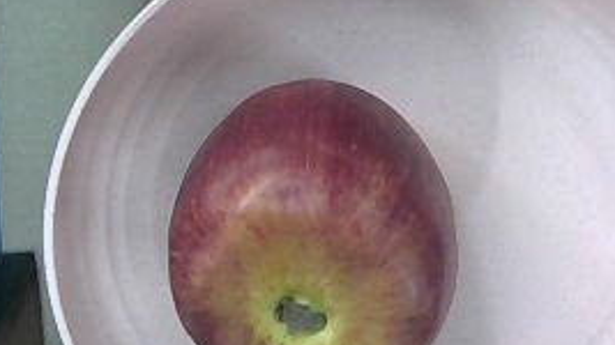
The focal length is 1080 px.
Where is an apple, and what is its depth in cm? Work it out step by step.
Pixel: (314, 256)
Opposite edges: (169, 240), (454, 240)
Apparent size = 454 - 169 = 285 px
True size: about 6.9 cm
Distance = focal length * true size / apparent size = 1080 * 6.9 / 285 = 26.1 cm
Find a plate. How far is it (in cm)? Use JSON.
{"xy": [579, 123], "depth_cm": 30.7}
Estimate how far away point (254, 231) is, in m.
0.249
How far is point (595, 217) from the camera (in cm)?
31.5
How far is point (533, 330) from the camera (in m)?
0.326
